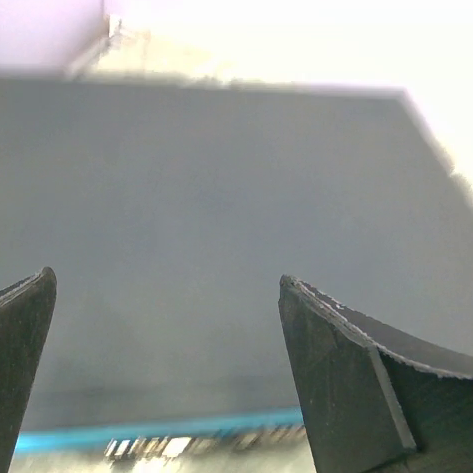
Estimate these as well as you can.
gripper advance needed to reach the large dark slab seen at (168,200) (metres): 0.122
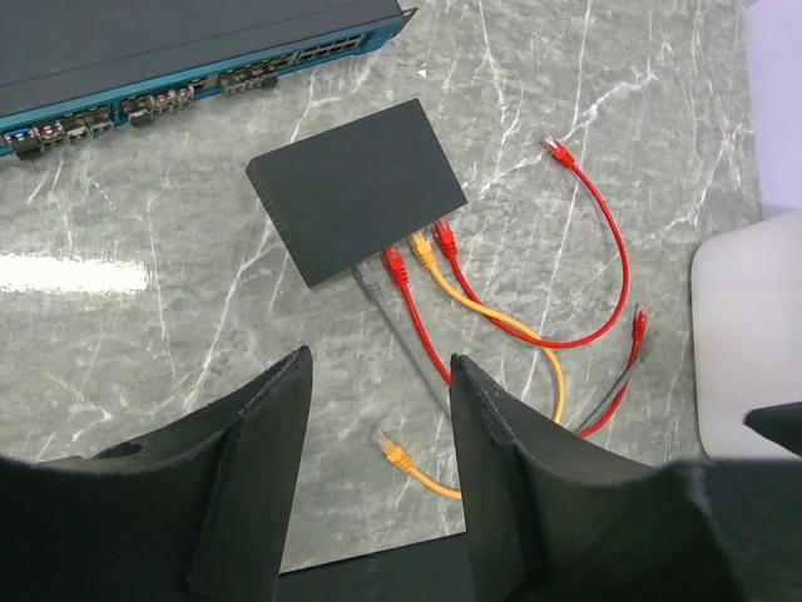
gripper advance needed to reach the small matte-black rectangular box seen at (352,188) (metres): 0.227
